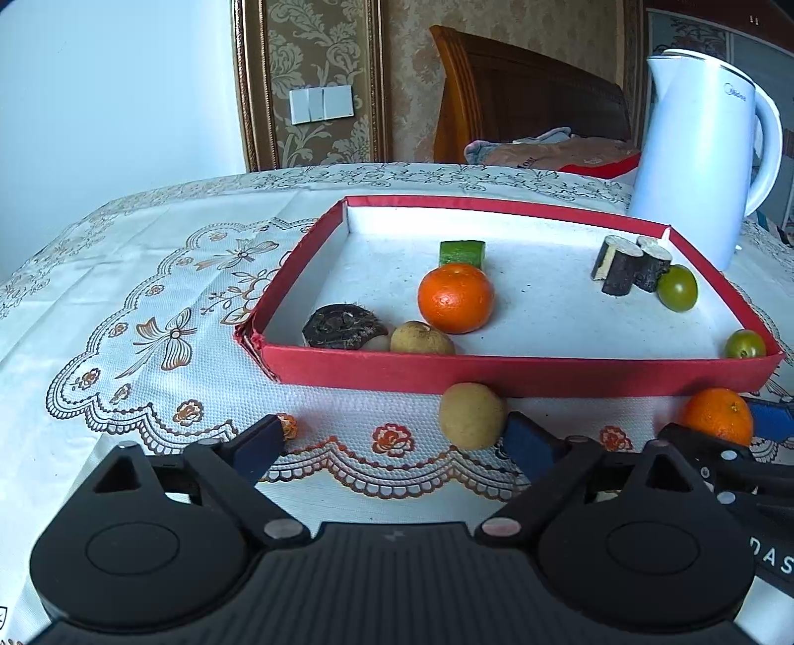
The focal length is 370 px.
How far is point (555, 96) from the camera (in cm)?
128.2
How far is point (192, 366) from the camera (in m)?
0.194
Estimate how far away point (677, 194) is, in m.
0.285
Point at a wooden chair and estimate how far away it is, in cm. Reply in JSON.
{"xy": [526, 99], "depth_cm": 117.1}
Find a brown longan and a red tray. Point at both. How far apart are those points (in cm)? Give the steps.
Brown longan: at (421, 340), depth ≈ 16.8 cm
Red tray: at (496, 370), depth ≈ 15.6 cm
Difference across the image ≈ 3.5 cm
Depth difference = 16.8 - 15.6 = 1.2 cm
Distance = √(difference across the image² + depth difference²) = √(3.5² + 1.2²) = 3.7 cm
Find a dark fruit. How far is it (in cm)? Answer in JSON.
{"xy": [343, 325], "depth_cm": 18.3}
